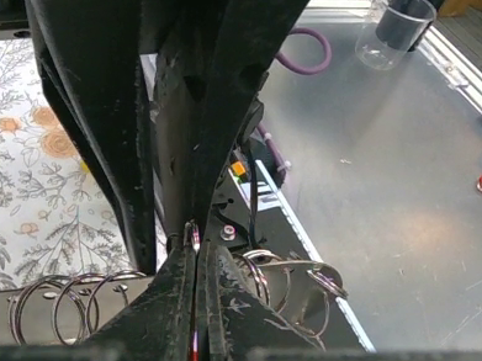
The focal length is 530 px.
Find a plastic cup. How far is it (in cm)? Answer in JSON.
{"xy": [402, 12], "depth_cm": 73.1}
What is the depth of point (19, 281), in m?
0.414
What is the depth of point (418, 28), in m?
0.698
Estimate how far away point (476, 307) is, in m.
0.503
